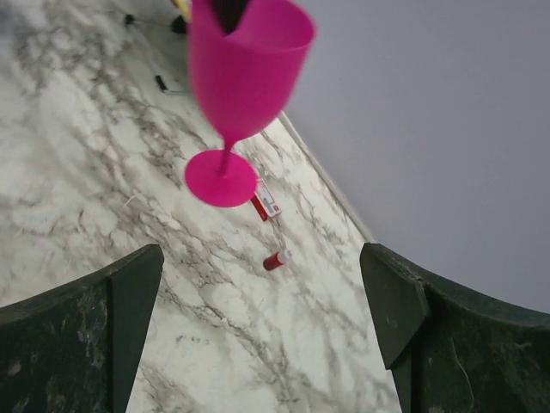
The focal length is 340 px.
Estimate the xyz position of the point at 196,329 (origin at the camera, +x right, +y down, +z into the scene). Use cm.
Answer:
(-9.6, 14.5, 40.4)

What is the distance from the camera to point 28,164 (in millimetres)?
363

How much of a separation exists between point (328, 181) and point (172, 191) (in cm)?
38.2

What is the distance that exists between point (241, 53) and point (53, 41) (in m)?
0.399

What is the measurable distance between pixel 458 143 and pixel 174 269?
528 mm

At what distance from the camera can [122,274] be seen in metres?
0.109

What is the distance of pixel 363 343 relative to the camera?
22.92 inches

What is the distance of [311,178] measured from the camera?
2.321 ft

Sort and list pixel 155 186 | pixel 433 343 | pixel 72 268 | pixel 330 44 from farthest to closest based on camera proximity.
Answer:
pixel 330 44
pixel 155 186
pixel 72 268
pixel 433 343

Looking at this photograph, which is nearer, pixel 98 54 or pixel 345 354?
pixel 98 54

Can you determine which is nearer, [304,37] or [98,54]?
[304,37]

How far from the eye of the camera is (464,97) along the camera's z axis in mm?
573

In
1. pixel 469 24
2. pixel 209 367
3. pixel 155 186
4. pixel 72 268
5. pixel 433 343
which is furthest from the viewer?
pixel 469 24

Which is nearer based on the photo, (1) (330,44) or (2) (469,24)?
(2) (469,24)

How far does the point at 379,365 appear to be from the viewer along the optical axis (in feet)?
1.921

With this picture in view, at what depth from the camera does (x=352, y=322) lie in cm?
59.1

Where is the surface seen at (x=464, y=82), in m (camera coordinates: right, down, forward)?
(0.316, -0.212, 0.564)

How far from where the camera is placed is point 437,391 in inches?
3.27

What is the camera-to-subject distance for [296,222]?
0.612m

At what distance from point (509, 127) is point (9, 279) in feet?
2.328

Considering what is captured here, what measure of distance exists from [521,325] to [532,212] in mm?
669

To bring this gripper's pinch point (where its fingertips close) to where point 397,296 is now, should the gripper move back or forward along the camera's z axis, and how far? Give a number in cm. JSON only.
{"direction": "back", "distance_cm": 4.2}

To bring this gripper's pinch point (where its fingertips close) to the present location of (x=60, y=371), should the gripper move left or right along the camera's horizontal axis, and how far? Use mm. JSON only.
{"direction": "left", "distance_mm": 43}

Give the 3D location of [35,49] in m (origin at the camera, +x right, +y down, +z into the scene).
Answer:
(-0.309, -0.203, 0.429)

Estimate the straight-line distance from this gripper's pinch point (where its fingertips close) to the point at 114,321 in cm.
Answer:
6.5

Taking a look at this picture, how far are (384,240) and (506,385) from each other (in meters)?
0.725

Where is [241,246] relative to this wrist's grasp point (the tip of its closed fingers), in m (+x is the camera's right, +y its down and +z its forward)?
(-0.046, 0.039, 0.355)
